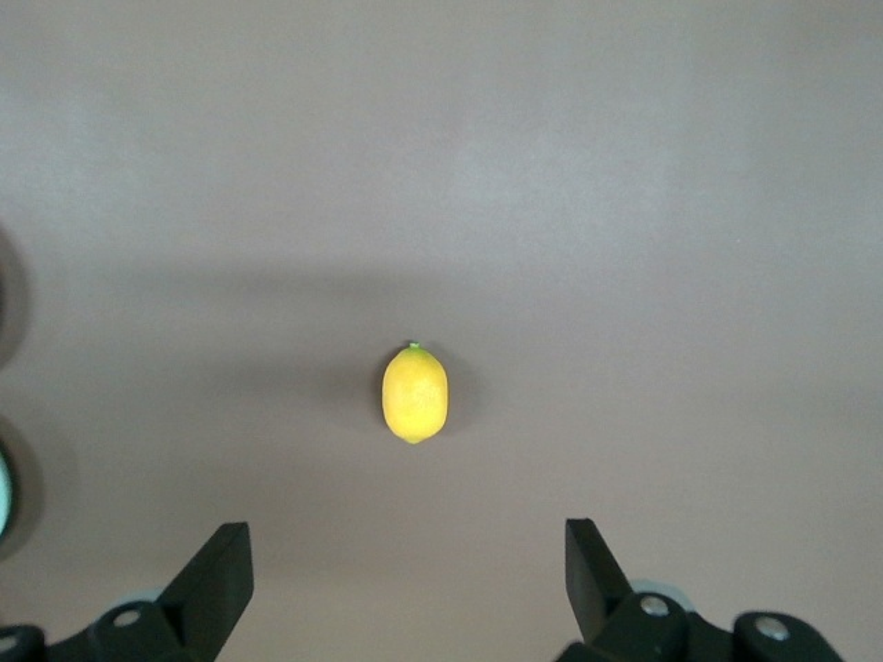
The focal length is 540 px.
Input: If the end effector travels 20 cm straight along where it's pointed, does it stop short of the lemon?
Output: yes
